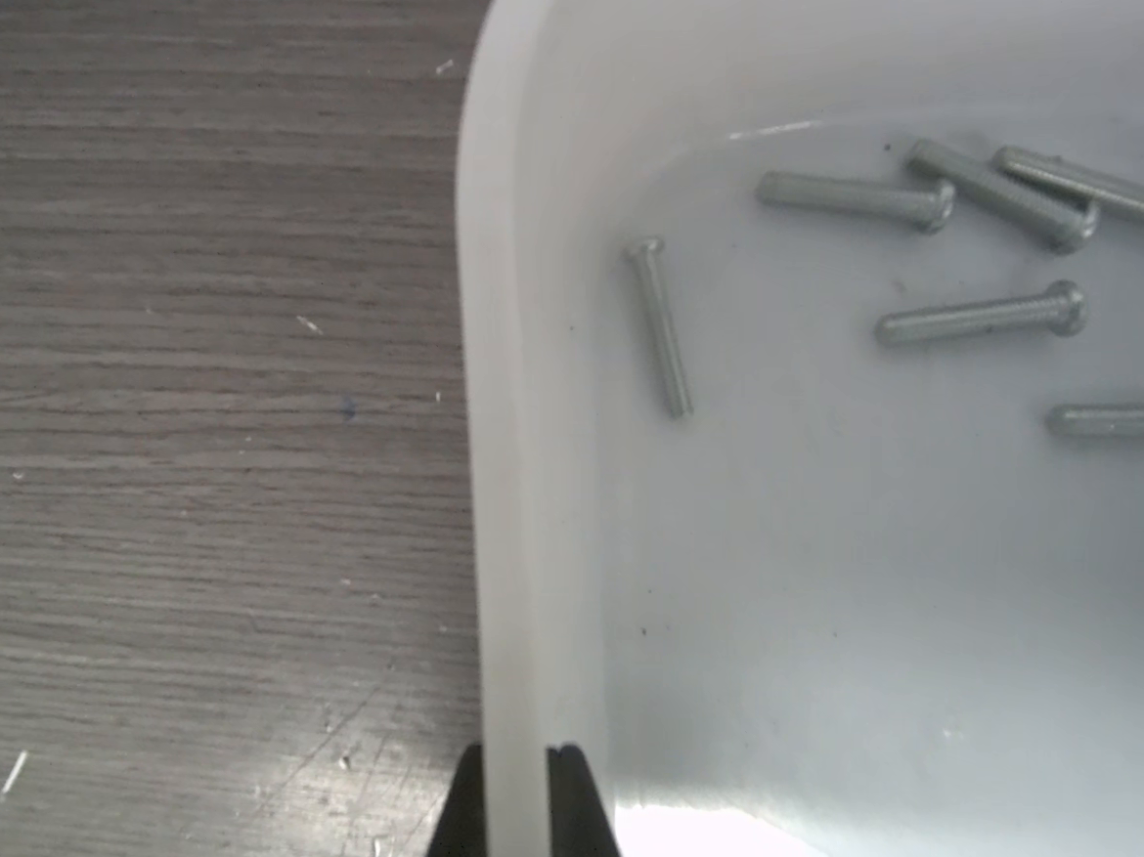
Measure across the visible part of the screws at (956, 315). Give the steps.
Actual span ~ 3.8 cm
Endpoints: (878, 320), (1085, 307)
Span in the image = sqrt((1085 - 878)**2 + (320 - 307)**2) = 207 px
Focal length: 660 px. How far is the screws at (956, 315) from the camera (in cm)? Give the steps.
Depth = focal length * actual span / span in the image = 660 * 3.8 / 207 = 12.1 cm
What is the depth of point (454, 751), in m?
0.13
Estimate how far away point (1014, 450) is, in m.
0.12
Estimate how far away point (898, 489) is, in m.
0.12
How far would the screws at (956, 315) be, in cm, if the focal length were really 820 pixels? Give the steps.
Depth = focal length * actual span / span in the image = 820 * 3.8 / 207 = 15.1 cm
